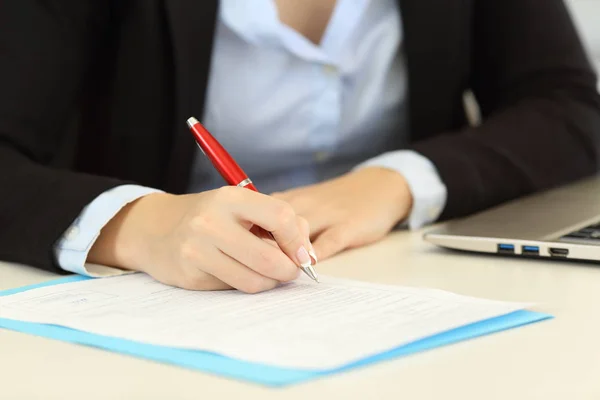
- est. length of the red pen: 5 inches
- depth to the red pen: 32 inches
